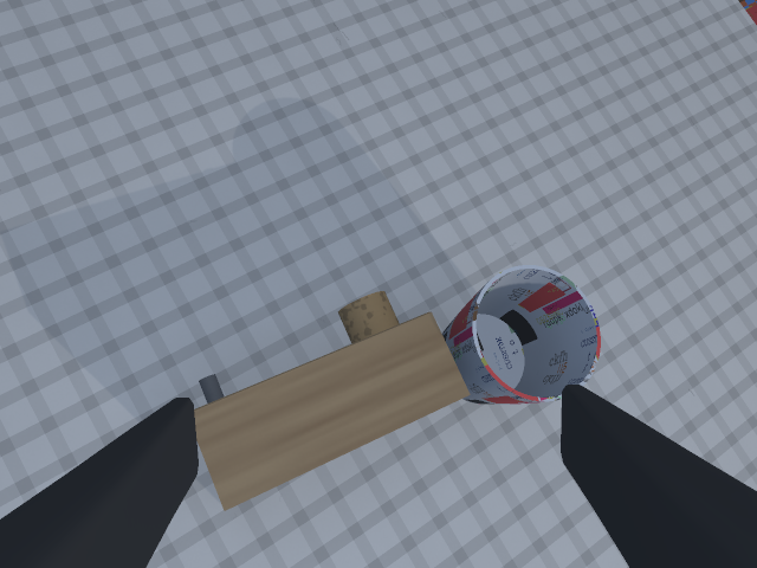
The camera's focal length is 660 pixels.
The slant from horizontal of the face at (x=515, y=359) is 0°.
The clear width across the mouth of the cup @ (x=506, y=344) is 2 inches.
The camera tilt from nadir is 21°.
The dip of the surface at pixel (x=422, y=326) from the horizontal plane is 0°.
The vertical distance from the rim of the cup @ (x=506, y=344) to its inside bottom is 2 inches.
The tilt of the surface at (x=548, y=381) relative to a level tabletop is 85°.
